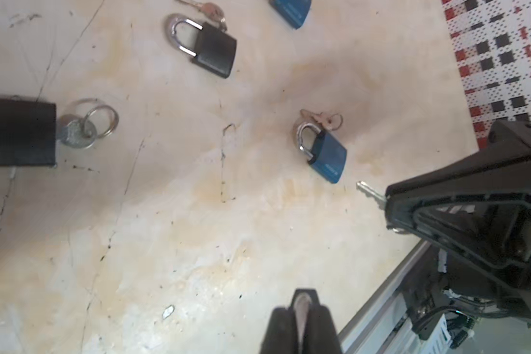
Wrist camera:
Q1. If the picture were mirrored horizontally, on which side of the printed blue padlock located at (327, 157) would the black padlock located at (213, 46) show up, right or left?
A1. right

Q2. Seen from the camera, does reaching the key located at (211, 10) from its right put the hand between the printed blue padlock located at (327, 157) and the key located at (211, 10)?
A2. yes

